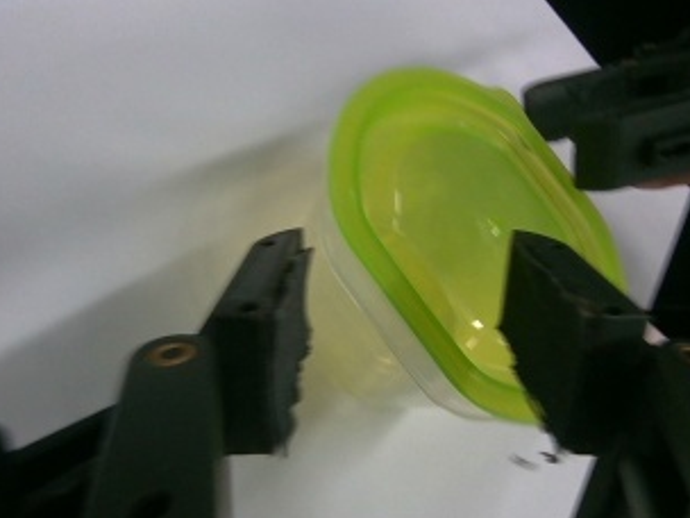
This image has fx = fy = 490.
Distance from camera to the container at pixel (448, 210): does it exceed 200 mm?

no

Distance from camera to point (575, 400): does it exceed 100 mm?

no

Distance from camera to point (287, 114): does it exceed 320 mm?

no

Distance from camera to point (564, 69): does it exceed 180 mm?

yes

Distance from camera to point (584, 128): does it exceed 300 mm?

no

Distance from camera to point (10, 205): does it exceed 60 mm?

yes

